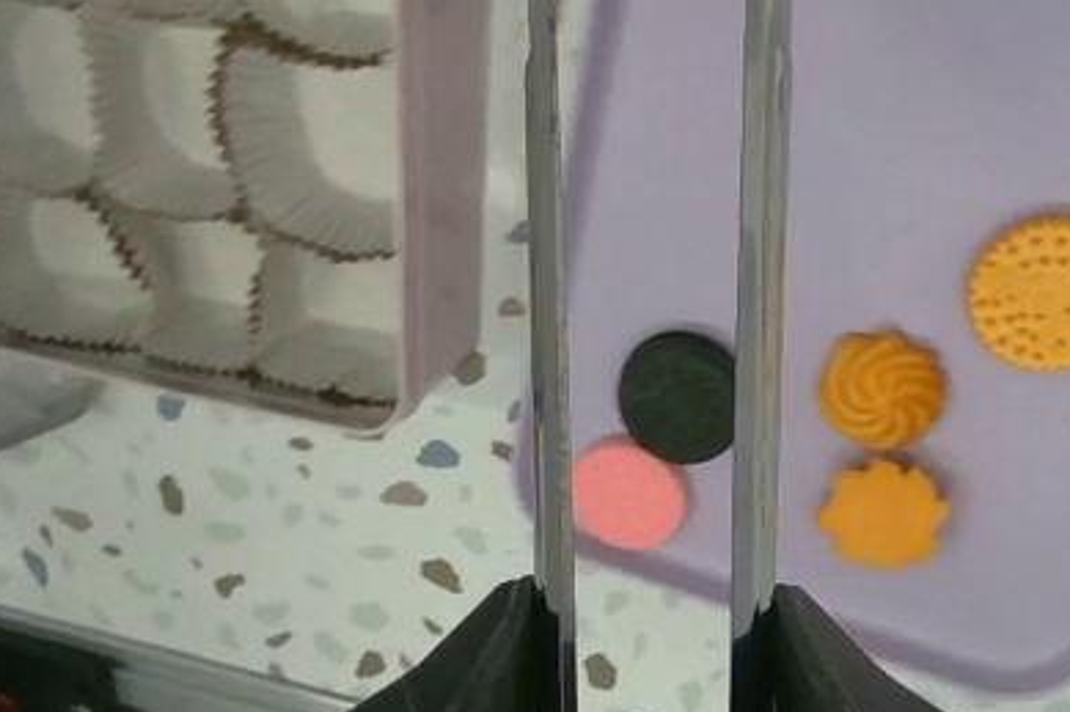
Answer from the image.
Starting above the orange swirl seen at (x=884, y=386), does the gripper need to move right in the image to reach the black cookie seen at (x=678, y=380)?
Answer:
no
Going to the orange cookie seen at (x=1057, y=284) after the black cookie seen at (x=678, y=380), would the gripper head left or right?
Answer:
right
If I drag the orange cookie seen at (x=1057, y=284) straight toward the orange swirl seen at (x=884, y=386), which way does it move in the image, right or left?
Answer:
left
